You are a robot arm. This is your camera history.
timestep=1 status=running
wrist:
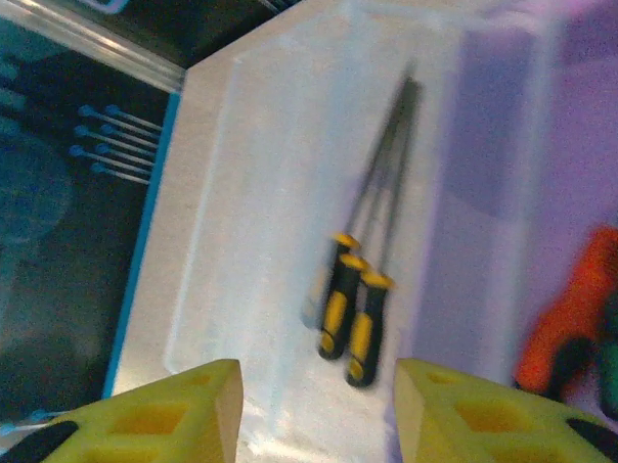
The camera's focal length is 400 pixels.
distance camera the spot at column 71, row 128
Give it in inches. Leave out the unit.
26.8
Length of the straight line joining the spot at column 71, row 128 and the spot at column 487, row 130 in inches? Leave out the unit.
27.5
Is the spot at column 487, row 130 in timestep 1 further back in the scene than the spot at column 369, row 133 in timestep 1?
no
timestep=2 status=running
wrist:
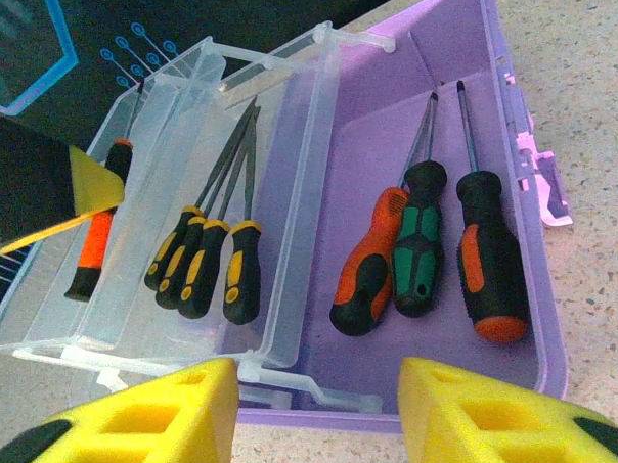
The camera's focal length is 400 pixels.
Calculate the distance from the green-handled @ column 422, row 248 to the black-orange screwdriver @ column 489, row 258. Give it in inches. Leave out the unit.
1.5
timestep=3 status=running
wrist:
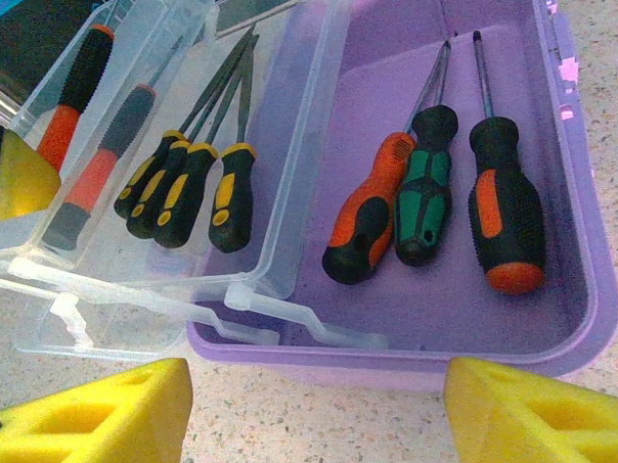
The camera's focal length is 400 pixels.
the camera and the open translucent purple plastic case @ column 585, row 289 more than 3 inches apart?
yes
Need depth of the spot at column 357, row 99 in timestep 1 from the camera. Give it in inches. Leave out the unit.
10.1
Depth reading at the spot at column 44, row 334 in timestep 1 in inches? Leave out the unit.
26.1
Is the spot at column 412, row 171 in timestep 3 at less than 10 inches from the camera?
yes
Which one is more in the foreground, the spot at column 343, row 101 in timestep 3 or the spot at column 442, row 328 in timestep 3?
spot at column 442, row 328 in timestep 3
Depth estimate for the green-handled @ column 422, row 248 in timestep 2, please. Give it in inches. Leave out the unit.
8.6
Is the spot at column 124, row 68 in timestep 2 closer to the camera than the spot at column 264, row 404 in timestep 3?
no
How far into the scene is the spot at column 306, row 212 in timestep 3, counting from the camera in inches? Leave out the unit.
6.3
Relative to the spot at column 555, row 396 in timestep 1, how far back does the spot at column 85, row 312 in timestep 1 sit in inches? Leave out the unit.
20.1
